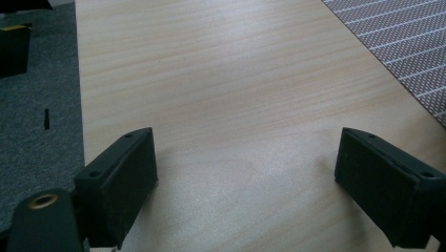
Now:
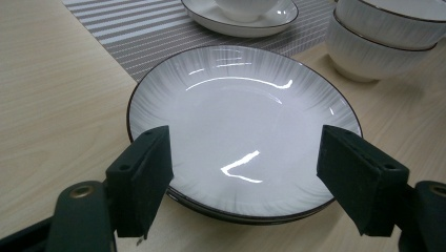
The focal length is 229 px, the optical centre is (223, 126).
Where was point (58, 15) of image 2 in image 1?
out of view
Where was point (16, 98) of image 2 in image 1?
[190, 47]
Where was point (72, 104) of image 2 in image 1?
[270, 74]
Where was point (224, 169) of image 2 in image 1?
out of view
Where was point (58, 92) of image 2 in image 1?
[247, 49]
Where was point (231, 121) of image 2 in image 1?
out of view
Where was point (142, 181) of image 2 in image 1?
on the gripper
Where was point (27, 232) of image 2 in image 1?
on the gripper
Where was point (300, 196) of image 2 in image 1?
out of view
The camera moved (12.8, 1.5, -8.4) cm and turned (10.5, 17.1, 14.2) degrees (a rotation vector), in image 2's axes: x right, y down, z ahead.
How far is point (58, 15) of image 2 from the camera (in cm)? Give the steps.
Match in image 1: out of view, so can't triangulate
Depth by eye ≈ 32.5 cm
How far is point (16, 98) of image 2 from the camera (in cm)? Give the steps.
Match in image 1: (190, 47)
Lens distortion: small
Corrected for the turn = (190, 47) rotated by (-10.5, -17.1, -14.2) degrees = (103, 106)
Parallax in x = 103 − 16 = 87 px
Pixels from centre = 103 − 223 = -120 px
Depth = (focal length × move right − pixels from centre × move ahead) / parallax = (229 × 12.8 − (-120) × (-8.4)) / 87 = (2931.2 − 1008) / 87 = 1923.2 / 87 = 22.1 cm
